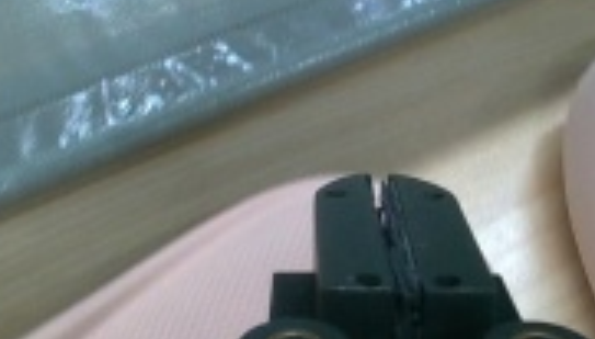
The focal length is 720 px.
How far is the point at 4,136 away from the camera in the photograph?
0.21 metres

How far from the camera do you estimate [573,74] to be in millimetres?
239

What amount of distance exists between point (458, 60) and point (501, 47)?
0.02 metres

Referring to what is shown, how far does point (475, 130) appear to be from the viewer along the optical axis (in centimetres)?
22.4

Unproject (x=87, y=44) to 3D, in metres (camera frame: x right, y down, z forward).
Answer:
(-0.066, -0.038, 0.232)

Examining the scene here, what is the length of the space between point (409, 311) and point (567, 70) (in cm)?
18.2

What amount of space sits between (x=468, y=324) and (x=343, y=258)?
0.057 ft

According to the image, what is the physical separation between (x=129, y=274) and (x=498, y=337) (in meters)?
0.12

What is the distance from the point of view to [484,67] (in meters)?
0.24

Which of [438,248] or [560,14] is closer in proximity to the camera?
[438,248]

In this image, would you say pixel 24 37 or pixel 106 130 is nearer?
pixel 106 130

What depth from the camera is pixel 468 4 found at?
250mm

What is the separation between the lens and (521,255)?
0.20 meters

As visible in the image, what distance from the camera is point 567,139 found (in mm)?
203

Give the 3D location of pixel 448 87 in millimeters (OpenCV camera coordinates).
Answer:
(49, -26, 233)

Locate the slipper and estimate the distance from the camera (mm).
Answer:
[129, 330], 149 mm

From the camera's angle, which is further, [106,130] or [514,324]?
[106,130]

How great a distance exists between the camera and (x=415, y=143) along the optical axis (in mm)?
220
